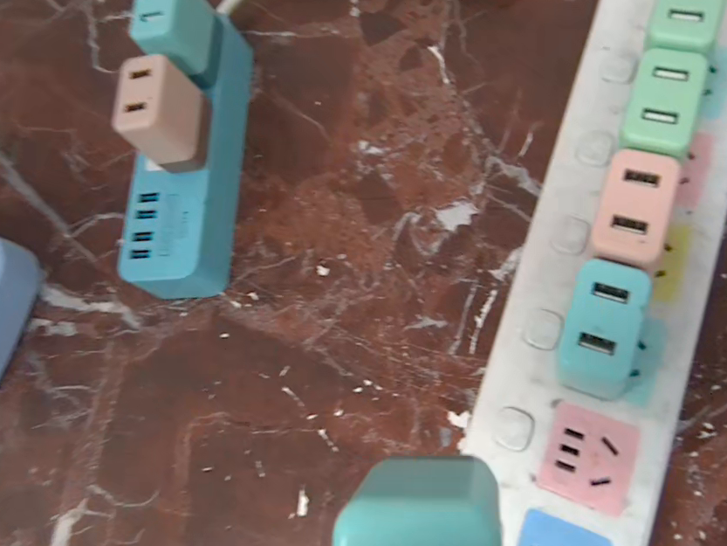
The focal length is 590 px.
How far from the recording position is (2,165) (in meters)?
0.43

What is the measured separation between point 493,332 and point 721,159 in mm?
126

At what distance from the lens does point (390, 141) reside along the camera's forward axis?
1.116ft

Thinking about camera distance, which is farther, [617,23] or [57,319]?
[57,319]

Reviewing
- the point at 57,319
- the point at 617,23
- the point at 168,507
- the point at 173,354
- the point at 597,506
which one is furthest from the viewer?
the point at 57,319

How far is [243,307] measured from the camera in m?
0.34

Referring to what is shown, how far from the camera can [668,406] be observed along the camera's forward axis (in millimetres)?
228

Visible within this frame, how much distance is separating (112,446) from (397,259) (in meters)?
0.19

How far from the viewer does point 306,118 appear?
364mm

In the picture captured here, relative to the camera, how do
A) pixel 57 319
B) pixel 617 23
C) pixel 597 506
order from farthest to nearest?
1. pixel 57 319
2. pixel 617 23
3. pixel 597 506

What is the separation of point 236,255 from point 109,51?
0.633 ft

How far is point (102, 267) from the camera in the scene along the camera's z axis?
380 mm

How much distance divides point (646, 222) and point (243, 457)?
0.731ft

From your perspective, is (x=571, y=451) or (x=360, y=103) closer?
(x=571, y=451)

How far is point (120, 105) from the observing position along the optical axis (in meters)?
0.31

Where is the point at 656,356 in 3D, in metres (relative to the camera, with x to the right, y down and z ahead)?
(0.121, 0.033, 0.234)

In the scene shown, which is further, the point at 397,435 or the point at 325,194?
the point at 325,194

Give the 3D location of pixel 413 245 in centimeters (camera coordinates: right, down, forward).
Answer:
(2.7, -1.3, 31.7)

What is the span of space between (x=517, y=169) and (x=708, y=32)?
0.363 ft

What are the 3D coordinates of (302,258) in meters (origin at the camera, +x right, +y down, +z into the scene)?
(-0.033, -0.007, 0.337)

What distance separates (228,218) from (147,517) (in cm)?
15.7

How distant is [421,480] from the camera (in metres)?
0.09

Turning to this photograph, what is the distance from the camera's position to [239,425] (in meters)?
0.32
